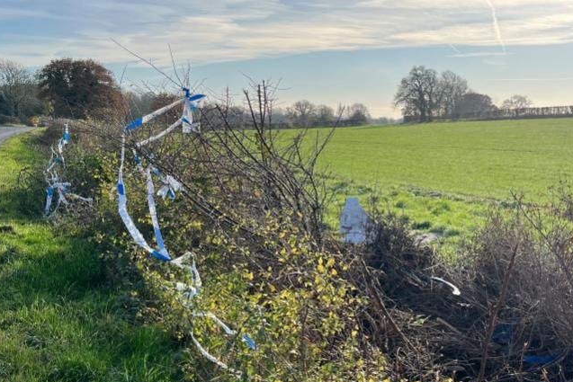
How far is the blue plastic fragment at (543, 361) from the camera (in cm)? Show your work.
Edge pixels: (522, 359), (559, 360)
True size ≈ 31.6 cm
Size in pixels = √((559 - 522)² + (360 - 359)²) = 37 px
Focal length ≈ 650 px
Depth = focal length · true size / size in pixels = 650 · 31.6 / 37 = 555.1 cm
